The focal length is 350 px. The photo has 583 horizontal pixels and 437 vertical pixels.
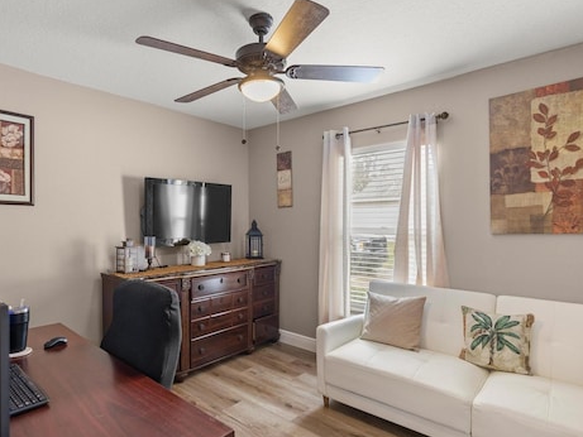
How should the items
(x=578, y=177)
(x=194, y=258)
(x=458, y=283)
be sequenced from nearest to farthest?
(x=578, y=177) → (x=458, y=283) → (x=194, y=258)

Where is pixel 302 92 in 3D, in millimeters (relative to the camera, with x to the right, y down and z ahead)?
(88, -1164, 3287)

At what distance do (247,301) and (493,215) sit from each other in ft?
7.63

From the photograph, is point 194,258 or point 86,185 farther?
point 194,258

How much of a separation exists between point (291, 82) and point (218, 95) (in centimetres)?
70

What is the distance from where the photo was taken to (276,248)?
4153mm

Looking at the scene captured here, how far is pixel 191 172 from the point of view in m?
3.79

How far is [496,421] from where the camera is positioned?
192 centimetres

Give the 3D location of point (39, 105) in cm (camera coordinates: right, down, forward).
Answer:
(-201, -90, 264)

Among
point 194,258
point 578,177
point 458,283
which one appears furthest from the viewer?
point 194,258

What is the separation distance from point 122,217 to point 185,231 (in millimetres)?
622

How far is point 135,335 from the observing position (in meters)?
1.52

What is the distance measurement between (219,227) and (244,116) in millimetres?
1281

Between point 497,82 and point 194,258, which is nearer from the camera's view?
point 497,82

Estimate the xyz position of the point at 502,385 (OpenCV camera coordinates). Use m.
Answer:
(1.20, 0.97, 2.14)

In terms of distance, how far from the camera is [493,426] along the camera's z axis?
1930mm

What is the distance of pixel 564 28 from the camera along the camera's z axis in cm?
234

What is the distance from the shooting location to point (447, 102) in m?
3.04

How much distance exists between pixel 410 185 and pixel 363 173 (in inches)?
21.4

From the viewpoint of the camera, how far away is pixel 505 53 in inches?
104

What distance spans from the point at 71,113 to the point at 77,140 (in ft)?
0.76

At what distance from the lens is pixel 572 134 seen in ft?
8.32

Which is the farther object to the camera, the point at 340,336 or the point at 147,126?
the point at 147,126
